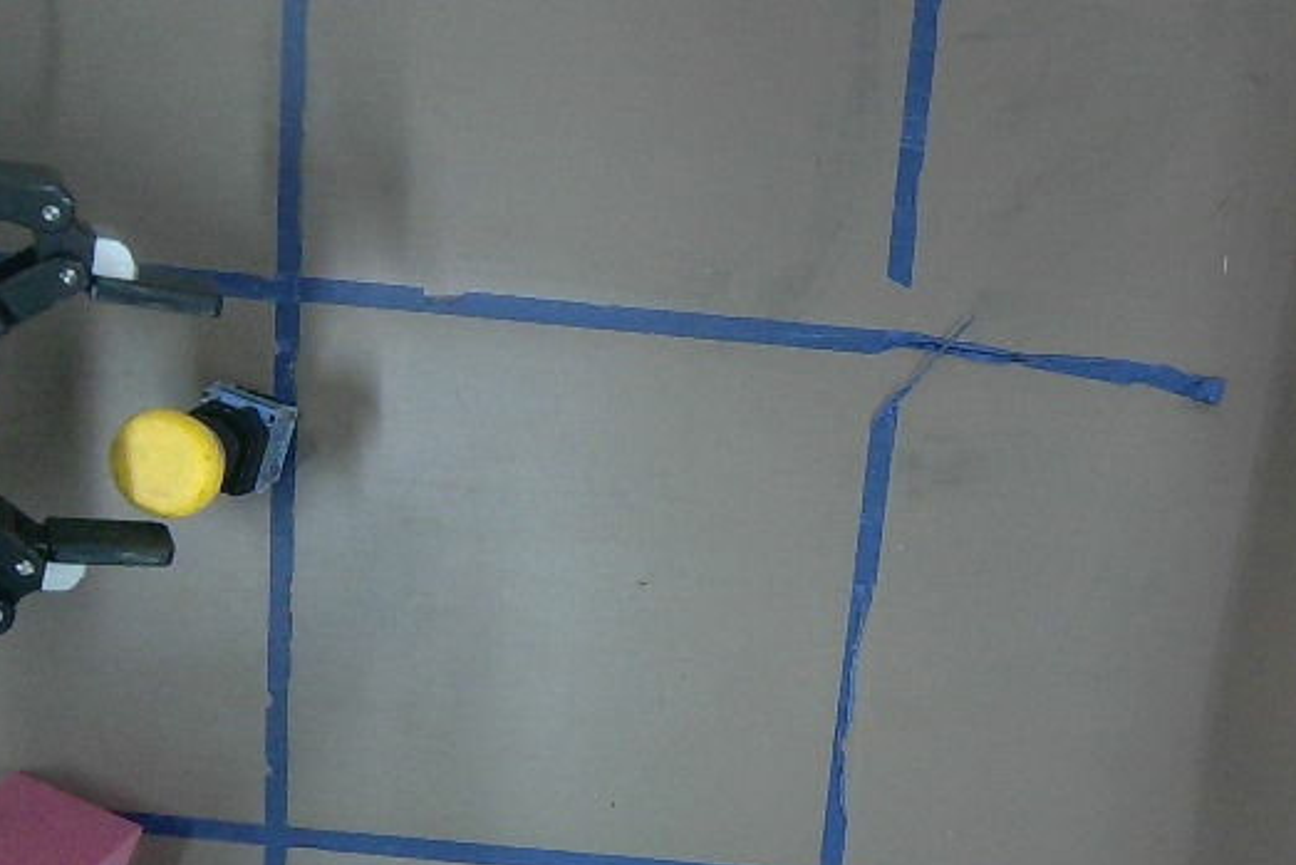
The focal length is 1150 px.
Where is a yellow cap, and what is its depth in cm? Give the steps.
Position in the image: (169, 462)
Edges: (112, 463), (224, 463)
Size in pixels = 224 - 112 = 112 px
Actual size ≈ 3.8 cm
Distance from the camera = focal length · actual size / size in pixels = 1150 · 3.8 / 112 = 39.0 cm
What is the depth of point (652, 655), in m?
0.485
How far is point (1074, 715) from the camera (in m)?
0.488
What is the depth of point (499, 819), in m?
0.498
